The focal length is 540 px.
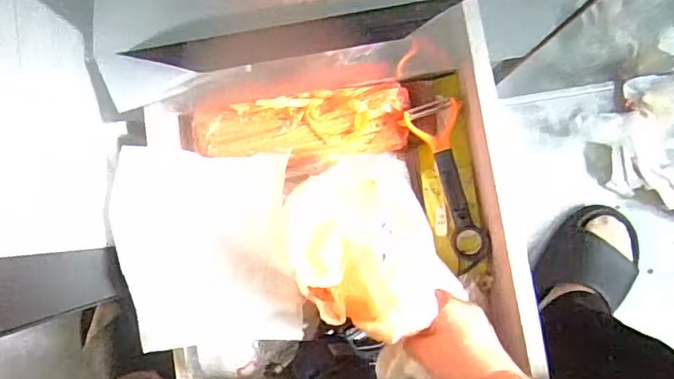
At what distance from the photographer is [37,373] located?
809 mm

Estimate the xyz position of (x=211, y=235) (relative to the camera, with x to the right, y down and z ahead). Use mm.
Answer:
(-135, 49, 571)

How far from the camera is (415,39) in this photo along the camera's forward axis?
25.74 inches

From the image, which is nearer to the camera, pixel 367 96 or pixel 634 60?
pixel 367 96

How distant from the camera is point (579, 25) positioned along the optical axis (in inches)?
32.66

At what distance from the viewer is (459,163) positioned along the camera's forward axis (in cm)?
66.8

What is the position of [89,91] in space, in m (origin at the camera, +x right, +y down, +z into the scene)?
(-0.271, -0.108, 0.570)

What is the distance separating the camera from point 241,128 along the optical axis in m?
0.634

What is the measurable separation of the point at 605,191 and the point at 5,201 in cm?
79.4

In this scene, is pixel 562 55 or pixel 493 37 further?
pixel 493 37

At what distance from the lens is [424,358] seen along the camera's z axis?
48.2 centimetres

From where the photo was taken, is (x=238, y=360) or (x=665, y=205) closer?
(x=238, y=360)

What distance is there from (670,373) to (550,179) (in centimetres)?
35.9

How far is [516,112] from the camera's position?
0.844 meters

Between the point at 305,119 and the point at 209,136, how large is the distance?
0.382 feet

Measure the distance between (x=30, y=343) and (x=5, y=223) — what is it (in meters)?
0.462

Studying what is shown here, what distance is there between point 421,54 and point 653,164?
0.407 m

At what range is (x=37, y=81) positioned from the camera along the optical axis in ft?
1.558

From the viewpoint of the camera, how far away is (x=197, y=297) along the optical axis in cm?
56.7

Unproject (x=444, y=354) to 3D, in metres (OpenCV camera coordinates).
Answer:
(0.090, 0.139, 0.468)

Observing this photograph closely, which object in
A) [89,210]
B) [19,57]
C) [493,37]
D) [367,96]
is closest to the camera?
[19,57]

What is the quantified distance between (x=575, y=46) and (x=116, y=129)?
67.0 centimetres

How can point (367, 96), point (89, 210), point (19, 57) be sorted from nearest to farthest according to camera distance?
point (19, 57)
point (89, 210)
point (367, 96)
